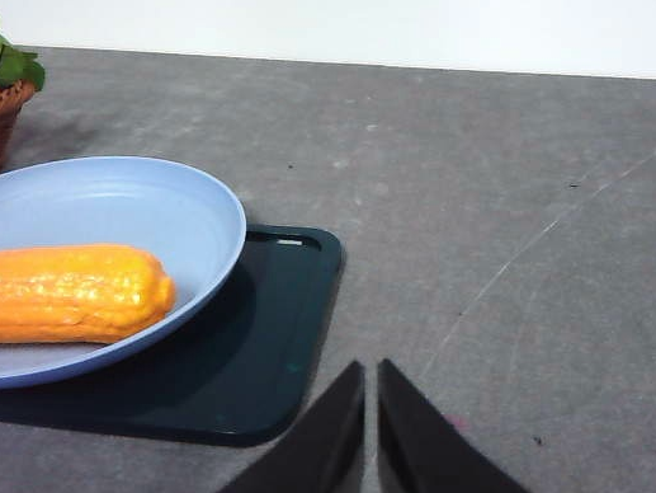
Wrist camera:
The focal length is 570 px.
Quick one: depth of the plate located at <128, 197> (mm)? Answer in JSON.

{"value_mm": 393}

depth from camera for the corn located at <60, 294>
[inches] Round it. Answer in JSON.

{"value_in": 11}

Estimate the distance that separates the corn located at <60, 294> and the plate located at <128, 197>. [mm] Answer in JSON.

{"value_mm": 134}

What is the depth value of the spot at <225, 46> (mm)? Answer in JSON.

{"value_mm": 694}

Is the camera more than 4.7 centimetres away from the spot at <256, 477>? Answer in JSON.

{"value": true}

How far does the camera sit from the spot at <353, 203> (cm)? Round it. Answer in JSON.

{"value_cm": 41}

